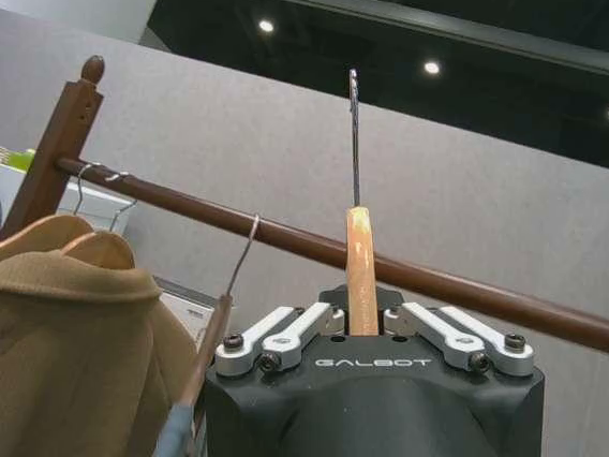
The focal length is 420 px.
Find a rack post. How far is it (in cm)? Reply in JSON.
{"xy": [62, 139], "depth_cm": 56.8}
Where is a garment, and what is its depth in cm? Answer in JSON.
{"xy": [97, 355], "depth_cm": 48.6}
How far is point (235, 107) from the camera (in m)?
2.200
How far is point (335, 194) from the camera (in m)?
2.084
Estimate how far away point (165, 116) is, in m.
2.233
